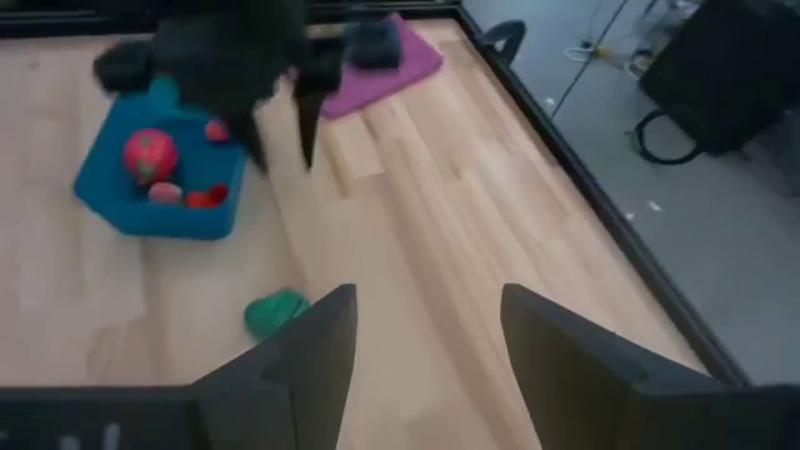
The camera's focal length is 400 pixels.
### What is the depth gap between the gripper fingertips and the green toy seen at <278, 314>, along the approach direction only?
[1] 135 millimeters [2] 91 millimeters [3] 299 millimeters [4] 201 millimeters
4

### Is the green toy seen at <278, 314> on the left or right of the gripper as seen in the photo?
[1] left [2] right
1

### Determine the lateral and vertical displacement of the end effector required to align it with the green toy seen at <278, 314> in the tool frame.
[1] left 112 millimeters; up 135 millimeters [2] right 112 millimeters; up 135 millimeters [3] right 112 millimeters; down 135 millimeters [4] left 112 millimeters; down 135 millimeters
4

